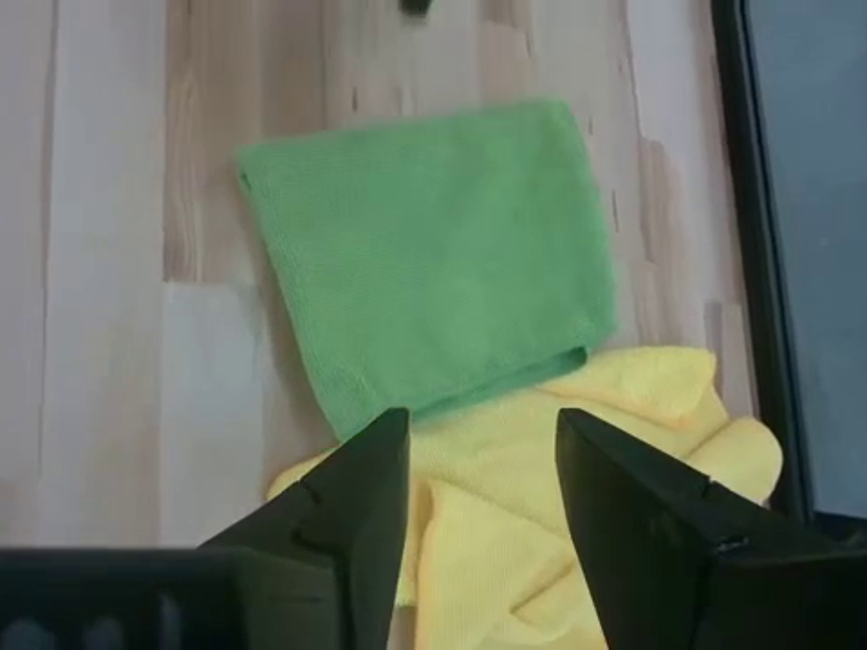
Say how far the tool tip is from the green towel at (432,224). It measures 227 mm.
